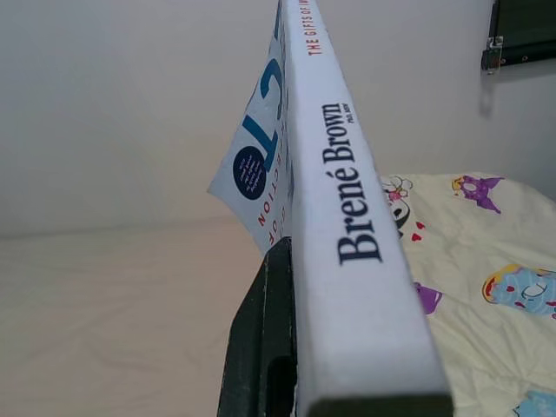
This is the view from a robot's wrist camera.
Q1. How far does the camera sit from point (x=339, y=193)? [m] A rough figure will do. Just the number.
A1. 0.07

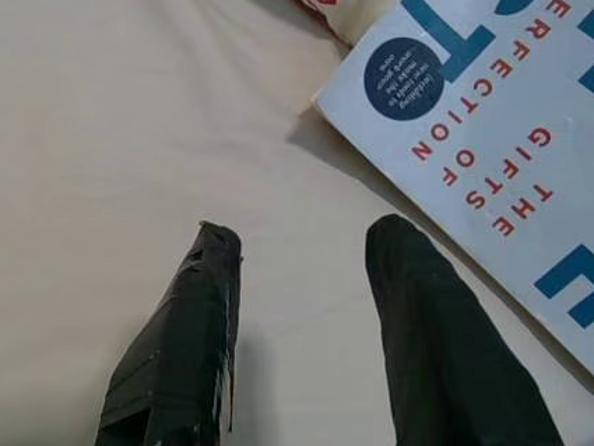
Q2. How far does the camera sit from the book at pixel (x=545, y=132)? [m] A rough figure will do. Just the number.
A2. 0.23

